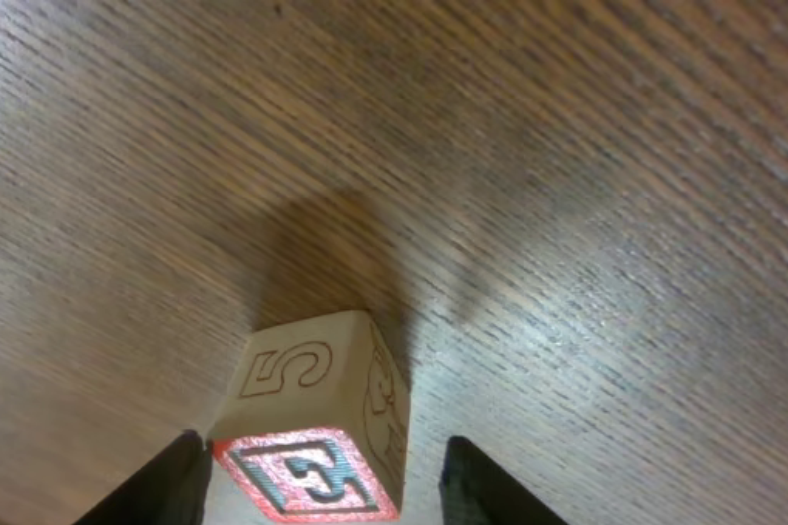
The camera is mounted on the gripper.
Prompt: My hand camera: how far up or down to the cube from my aim, in centimeters?
Response: Up 1.2 centimetres

Prompt: Estimate how far from the lens the cube is.
[A] 8.5 centimetres [B] 5.2 centimetres [C] 3.2 centimetres [D] 2.0 centimetres
Response: [A]

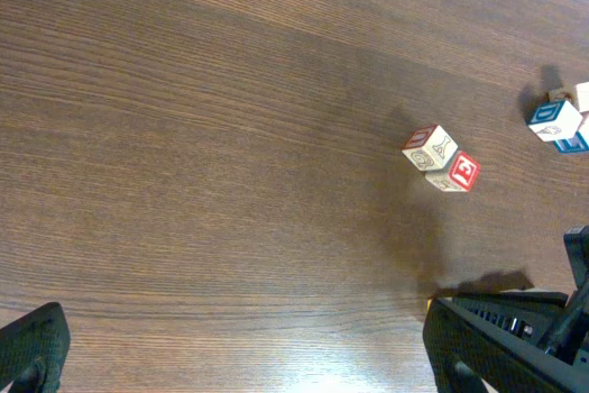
Prompt: Estimate how far from the lens the blue-marked cube located at (x=555, y=121) is.
[A] 25.7 centimetres [B] 38.4 centimetres [C] 17.2 centimetres
Response: [B]

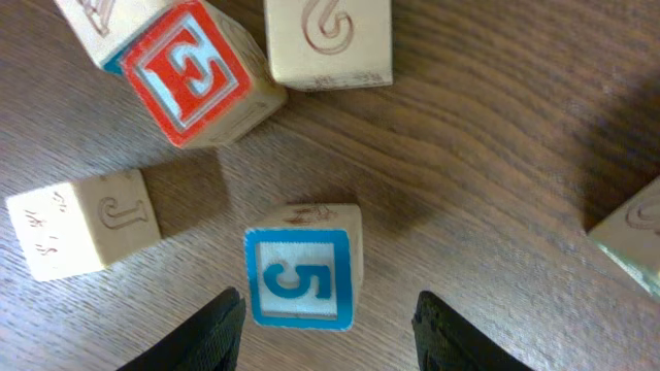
Prompt: Estimate how far from the lens the red-marked block located at (x=196, y=70) is.
[A] 18.5 centimetres [B] 8.8 centimetres [C] 12.8 centimetres [D] 26.9 centimetres
Response: [B]

